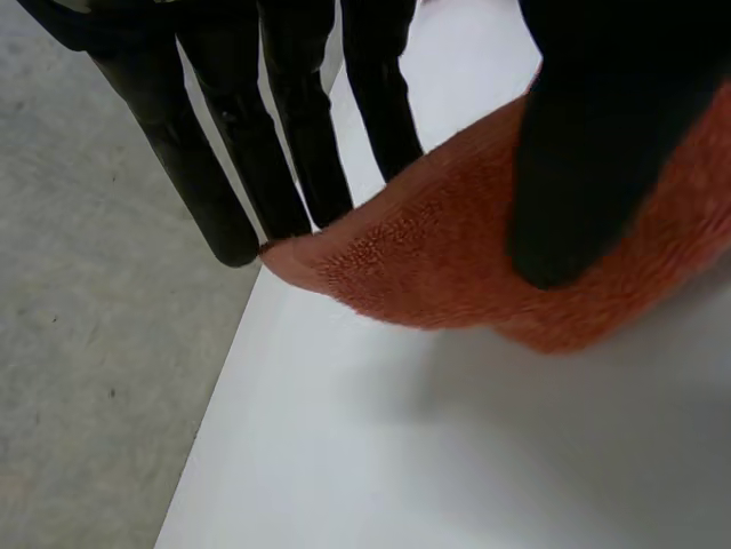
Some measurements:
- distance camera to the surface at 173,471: 19 inches
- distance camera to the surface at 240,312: 23 inches
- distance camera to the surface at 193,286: 22 inches
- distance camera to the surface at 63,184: 20 inches
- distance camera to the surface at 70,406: 18 inches
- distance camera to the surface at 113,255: 20 inches
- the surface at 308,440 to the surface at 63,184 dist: 17 inches
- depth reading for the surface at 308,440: 12 inches
